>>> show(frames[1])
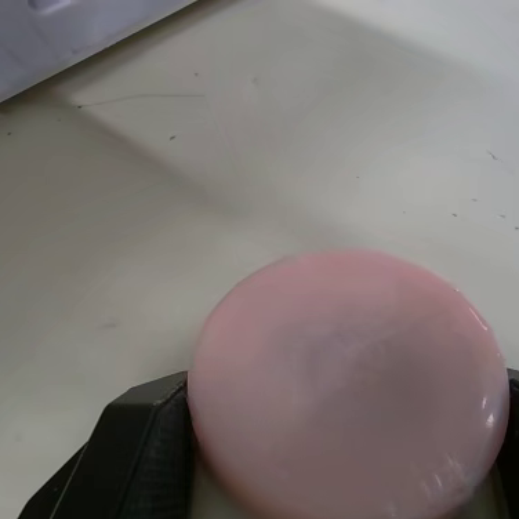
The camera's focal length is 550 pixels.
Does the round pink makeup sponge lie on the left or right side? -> right
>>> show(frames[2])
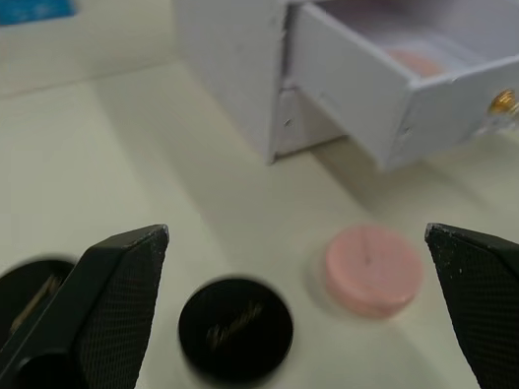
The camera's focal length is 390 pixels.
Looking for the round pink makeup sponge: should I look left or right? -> right
